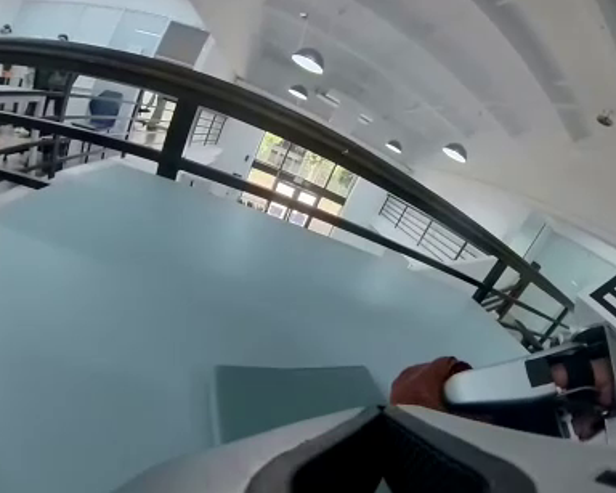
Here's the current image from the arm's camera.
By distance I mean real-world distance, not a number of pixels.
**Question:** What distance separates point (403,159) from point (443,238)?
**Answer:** 263cm

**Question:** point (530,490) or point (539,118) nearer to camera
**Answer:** Point (530,490) is in front.

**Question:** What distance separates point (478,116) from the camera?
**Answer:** Estimated at 401cm.

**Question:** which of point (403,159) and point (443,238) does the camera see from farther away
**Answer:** Point (403,159), it's more distant.

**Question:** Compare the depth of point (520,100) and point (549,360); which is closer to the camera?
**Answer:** Point (549,360) is nearer the lens.

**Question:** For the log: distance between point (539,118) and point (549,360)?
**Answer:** roughly 536cm

